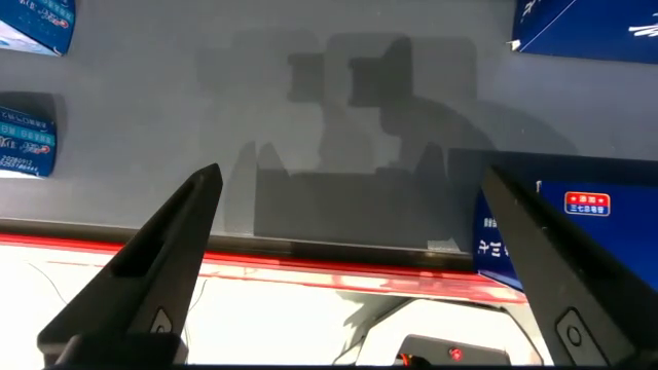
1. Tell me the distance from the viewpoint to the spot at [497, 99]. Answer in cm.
16.5 cm, roughly.
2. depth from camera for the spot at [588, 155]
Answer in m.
The camera is 0.160 m from the spot at [588, 155].
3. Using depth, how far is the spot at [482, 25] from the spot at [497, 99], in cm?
About 3.9 cm.
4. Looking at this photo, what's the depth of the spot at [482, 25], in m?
The spot at [482, 25] sits about 0.169 m away.
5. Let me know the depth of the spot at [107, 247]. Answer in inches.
About 6.9 in from the camera.
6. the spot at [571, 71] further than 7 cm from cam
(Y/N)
Y.
